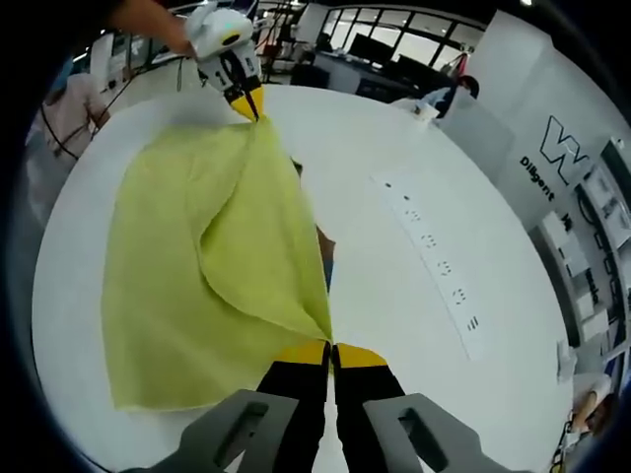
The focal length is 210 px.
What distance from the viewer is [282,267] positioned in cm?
15.1

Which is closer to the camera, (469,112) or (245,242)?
(245,242)

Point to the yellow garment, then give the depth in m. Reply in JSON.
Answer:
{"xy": [213, 266], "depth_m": 0.140}

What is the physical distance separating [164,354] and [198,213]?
12.4 centimetres

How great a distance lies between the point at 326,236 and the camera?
208 mm

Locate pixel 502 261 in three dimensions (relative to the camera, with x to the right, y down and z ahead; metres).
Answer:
(0.346, 0.031, 0.303)

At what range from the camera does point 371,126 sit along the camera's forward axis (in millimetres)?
423

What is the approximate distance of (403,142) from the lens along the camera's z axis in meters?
0.43

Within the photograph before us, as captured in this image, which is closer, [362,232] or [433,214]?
[362,232]

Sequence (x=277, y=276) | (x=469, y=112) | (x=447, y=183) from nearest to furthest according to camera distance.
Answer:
(x=277, y=276)
(x=447, y=183)
(x=469, y=112)

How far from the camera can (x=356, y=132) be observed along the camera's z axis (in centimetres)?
37.3

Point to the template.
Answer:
(324,258)

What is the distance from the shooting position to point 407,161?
1.215ft

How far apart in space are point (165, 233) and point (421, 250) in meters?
0.28

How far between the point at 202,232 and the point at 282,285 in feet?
0.28

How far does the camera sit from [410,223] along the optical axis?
0.26 m

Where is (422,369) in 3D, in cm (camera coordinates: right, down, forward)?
(9.1, 11.6, 15.8)

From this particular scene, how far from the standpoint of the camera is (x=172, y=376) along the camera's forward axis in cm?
9.5

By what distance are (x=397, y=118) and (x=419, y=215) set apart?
1.534ft
